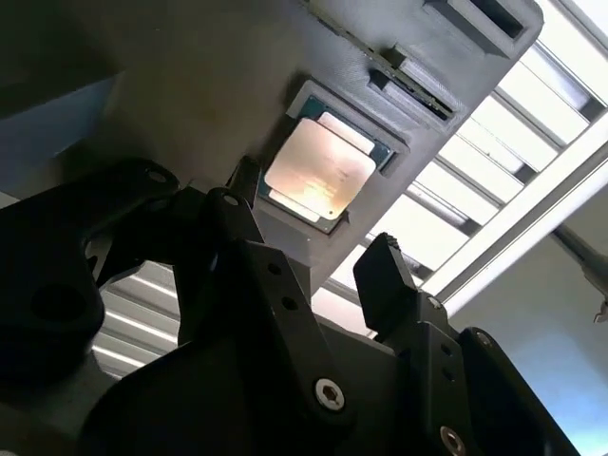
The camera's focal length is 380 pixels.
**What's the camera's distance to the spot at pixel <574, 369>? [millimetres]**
1587 millimetres

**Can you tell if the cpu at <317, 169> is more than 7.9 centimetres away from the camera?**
yes

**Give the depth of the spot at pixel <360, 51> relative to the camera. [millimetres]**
160 millimetres

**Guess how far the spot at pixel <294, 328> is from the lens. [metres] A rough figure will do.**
0.07 metres

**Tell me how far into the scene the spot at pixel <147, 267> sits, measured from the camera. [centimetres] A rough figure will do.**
23 centimetres

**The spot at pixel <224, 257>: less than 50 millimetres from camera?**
no

